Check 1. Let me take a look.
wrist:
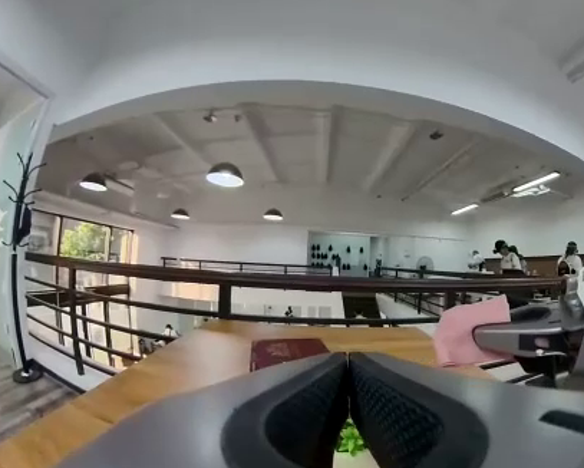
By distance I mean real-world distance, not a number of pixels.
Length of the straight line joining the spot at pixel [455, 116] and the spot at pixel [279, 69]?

About 117.6 centimetres apart.

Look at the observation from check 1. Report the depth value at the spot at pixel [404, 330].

Roughly 81.5 centimetres from the viewpoint.

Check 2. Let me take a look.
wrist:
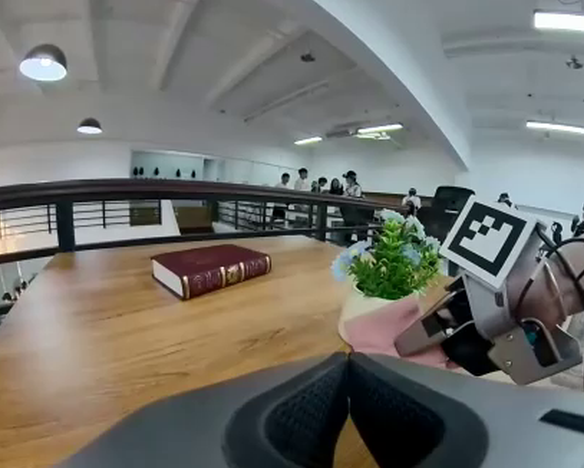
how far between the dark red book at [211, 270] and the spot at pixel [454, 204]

approx 144.1 centimetres

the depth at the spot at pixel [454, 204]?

115.8 centimetres or so.

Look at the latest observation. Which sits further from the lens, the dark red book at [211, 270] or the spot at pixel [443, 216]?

The spot at pixel [443, 216] is the farther one.

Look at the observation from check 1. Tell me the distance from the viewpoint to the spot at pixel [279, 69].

I'd estimate 116.6 centimetres.

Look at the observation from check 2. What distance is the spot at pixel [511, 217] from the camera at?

It's about 11.5 centimetres away.

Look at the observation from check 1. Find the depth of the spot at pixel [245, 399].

I'd say 6.3 centimetres.

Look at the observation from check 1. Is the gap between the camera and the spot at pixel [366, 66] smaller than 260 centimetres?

yes

